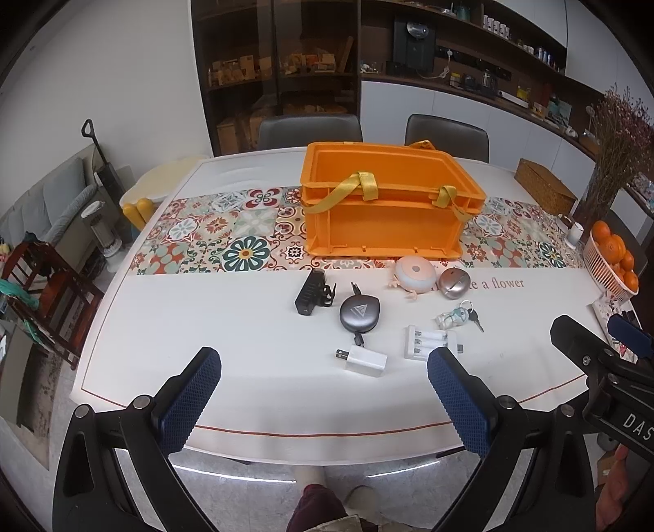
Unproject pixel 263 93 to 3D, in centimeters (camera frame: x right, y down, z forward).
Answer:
(-38.3, -115.6, 123.3)

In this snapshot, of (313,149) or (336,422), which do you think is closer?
(336,422)

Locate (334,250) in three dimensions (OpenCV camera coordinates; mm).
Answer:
(18, -48, 427)

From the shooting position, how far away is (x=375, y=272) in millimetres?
416

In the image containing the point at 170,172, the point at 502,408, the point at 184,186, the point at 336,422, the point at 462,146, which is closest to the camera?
the point at 502,408

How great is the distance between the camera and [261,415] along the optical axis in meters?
0.268

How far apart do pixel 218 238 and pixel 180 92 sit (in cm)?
154.1

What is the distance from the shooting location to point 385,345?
329 mm

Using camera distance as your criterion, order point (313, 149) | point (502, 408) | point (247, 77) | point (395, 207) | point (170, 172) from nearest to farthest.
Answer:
point (502, 408), point (395, 207), point (313, 149), point (247, 77), point (170, 172)

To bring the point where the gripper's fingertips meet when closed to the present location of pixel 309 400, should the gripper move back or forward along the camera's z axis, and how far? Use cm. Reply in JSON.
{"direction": "forward", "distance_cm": 15.2}

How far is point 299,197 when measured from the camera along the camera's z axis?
0.574 metres

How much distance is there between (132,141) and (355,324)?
2.146m

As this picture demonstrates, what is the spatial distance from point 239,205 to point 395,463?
1.034m

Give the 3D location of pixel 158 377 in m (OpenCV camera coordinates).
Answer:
(-0.244, 0.146, 0.291)

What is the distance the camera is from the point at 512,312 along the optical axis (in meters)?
0.351

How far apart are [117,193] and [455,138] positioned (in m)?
2.278

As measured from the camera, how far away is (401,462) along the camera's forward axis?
754 mm

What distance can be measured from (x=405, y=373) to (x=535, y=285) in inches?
14.33

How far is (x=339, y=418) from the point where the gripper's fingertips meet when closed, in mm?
191

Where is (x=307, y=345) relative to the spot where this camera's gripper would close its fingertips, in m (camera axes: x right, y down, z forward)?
(-0.022, 0.056, 0.202)

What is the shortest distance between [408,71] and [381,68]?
0.199 m

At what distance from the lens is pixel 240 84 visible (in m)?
1.121

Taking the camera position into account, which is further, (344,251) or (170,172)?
(170,172)

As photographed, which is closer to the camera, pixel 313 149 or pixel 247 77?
pixel 313 149

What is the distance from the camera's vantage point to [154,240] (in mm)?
496

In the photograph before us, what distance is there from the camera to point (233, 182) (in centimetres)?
64.7

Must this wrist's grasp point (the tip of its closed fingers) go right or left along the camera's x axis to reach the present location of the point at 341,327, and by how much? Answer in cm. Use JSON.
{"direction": "right", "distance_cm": 2.4}
